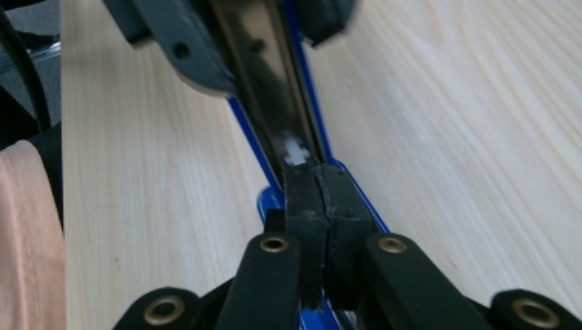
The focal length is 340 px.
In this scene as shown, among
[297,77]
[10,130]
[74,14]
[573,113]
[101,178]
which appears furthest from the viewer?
[10,130]

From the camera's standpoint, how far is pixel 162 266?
0.551ft

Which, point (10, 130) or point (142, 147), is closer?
point (142, 147)

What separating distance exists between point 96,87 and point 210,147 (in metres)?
0.100

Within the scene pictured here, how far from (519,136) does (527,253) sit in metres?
0.059

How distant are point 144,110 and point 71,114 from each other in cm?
5.2

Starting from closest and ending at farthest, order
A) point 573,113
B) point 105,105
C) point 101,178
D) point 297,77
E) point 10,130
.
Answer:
1. point 297,77
2. point 573,113
3. point 101,178
4. point 105,105
5. point 10,130

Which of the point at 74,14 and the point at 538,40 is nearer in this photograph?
the point at 538,40

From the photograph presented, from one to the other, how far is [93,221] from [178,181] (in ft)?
0.172

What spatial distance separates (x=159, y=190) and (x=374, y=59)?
146mm

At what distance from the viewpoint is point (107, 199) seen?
0.188 meters

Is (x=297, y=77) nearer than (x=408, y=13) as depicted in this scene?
Yes

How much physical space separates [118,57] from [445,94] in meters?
0.213

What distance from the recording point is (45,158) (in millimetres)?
236

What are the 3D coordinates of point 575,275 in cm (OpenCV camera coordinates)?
(12.0, 4.7, 14.2)

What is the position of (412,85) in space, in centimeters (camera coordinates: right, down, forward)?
(6.8, -4.5, 19.0)

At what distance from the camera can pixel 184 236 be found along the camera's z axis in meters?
0.172

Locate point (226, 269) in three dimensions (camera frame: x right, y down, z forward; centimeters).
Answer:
(-3.2, 5.1, 16.3)

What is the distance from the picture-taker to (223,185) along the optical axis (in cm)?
18.1

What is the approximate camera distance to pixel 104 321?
0.161 metres

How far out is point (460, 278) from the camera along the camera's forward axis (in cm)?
14.7

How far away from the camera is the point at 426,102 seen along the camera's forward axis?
18.5 cm

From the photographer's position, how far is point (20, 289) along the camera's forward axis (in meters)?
0.172
